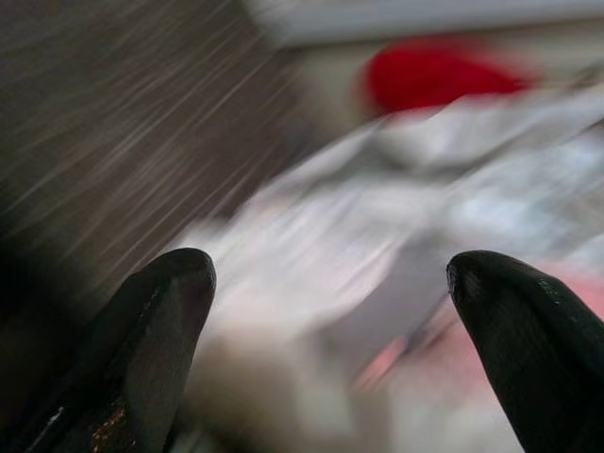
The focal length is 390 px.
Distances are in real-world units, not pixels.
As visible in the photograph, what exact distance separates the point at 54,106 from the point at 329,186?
0.21 metres

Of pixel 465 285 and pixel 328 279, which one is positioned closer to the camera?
pixel 465 285

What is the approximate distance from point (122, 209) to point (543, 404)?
0.959ft

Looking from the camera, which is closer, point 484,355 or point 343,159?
point 484,355

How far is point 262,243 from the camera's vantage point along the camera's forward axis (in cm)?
29.1

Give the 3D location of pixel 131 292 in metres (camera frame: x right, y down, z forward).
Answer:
(-0.033, 0.012, 0.072)

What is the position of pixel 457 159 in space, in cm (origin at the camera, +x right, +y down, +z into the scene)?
(12.6, -5.7, 31.5)

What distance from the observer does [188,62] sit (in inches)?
13.98

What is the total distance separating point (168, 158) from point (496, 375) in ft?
1.01

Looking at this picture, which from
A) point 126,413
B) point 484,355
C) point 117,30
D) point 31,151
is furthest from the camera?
point 117,30

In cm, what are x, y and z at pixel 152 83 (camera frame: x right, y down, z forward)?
(-13.2, -12.5, 32.6)

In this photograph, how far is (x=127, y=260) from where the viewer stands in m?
0.30

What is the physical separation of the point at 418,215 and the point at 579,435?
0.27m

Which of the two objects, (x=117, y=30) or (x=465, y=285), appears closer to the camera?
(x=465, y=285)

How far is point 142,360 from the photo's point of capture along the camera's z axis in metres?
0.06

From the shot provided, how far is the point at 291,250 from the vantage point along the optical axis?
11.52 inches

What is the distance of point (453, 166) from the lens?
313 millimetres

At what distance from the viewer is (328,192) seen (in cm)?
32.8

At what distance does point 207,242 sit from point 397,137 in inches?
7.75

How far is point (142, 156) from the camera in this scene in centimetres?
31.1

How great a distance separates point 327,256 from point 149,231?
144mm

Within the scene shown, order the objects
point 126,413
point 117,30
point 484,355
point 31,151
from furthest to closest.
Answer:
point 117,30 → point 31,151 → point 484,355 → point 126,413

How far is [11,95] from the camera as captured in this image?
0.816 ft
